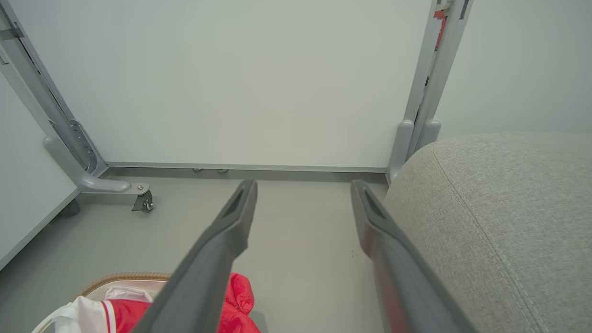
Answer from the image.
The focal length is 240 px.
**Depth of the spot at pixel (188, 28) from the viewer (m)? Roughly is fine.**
approx. 0.56 meters

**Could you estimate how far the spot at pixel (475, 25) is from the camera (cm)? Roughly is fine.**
approx. 50 centimeters

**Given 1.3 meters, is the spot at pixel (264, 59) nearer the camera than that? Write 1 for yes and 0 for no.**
1

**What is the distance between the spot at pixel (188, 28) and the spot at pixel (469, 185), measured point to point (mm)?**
approx. 634 millimeters

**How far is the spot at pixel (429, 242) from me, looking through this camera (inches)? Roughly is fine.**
approx. 11 inches

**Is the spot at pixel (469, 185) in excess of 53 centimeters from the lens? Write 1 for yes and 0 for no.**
0

